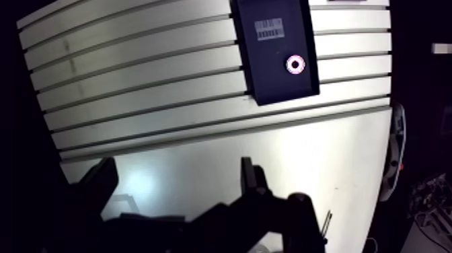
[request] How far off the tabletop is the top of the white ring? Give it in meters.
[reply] 0.016 m
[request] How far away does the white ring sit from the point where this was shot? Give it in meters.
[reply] 0.449 m
